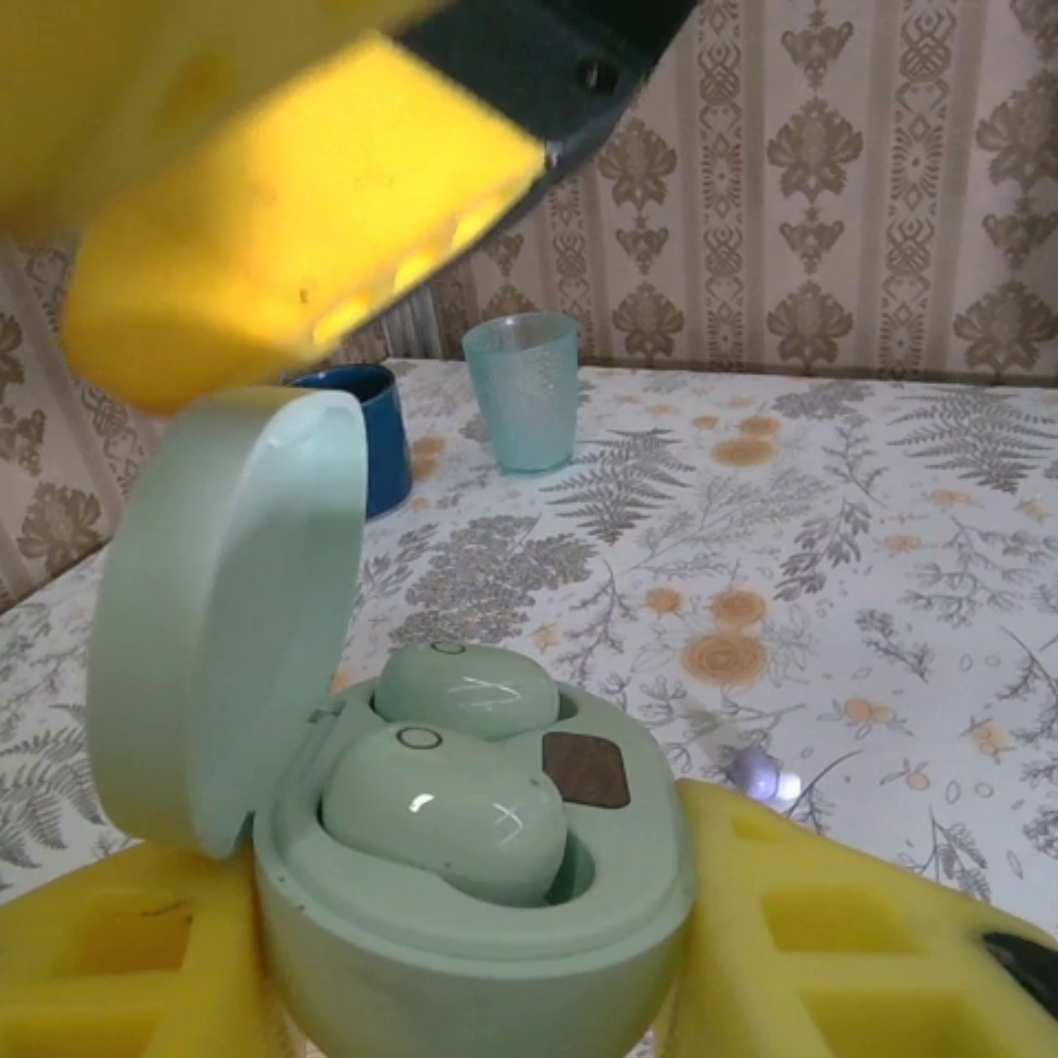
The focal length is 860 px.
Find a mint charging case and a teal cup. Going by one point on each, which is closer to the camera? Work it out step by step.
Mint charging case: at (457, 929), depth ≈ 6.0 cm
Teal cup: at (523, 391), depth ≈ 56.9 cm
Depths: 6.0 < 56.9
Closer to the camera: mint charging case
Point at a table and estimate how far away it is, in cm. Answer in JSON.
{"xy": [898, 554], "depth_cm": 46.1}
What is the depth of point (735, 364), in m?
0.76
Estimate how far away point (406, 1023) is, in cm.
6.1
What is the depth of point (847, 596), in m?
0.44
